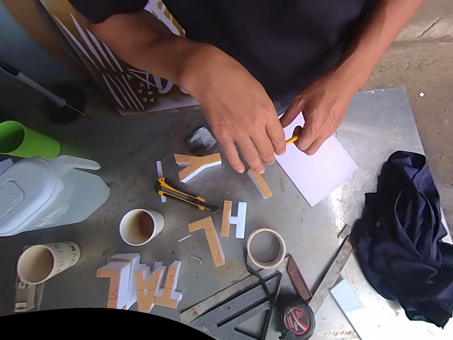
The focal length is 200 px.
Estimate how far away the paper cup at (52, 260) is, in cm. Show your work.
Edge pixels: (18, 277), (77, 243)
Actual size across the line of sight ~ 15.1 cm
Apparent size = sqrt((77 - 18)**2 + (277 - 243)**2) = 68 px
Distance = focal length * actual size / apparent size = 200 * 15.1 / 68 = 44.4 cm
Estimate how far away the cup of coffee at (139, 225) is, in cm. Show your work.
Edge pixels: (119, 227), (163, 227)
Actual size across the line of sight ~ 10.2 cm
Apparent size = 163 - 119 = 44 px
Distance = focal length * actual size / apparent size = 200 * 10.2 / 44 = 46.4 cm
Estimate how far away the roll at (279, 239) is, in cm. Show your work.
Edge pixels: (266, 227), (266, 269)
Actual size across the line of sight ~ 10.1 cm
Apparent size = 269 - 227 = 42 px
Distance = focal length * actual size / apparent size = 200 * 10.1 / 42 = 48.1 cm
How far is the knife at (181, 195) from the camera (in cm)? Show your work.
Edge pixels: (156, 180), (214, 211)
Actual size across the line of sight ~ 16.4 cm
Apparent size = sqrt((214 - 156)**2 + (211 - 180)**2) = 66 px
Distance = focal length * actual size / apparent size = 200 * 16.4 / 66 = 49.7 cm
